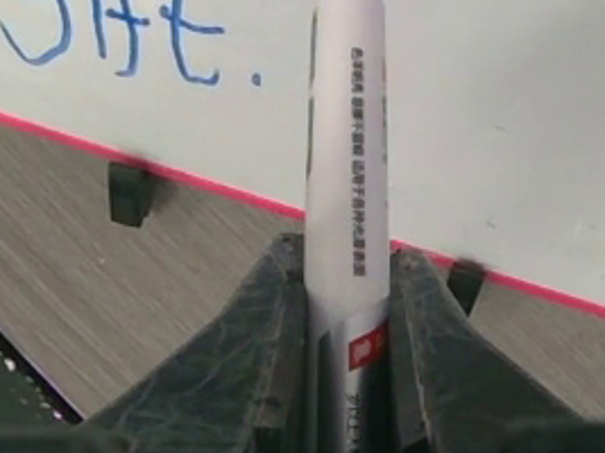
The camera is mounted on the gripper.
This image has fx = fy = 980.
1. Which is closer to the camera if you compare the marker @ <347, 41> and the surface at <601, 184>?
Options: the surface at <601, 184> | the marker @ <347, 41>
the marker @ <347, 41>
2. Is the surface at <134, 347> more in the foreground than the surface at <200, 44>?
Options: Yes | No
No
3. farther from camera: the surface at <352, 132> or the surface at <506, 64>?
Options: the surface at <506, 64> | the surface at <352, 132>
the surface at <506, 64>
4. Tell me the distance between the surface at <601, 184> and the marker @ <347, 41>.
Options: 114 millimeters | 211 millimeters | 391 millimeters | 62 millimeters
211 millimeters
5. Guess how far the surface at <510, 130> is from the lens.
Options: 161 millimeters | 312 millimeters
312 millimeters
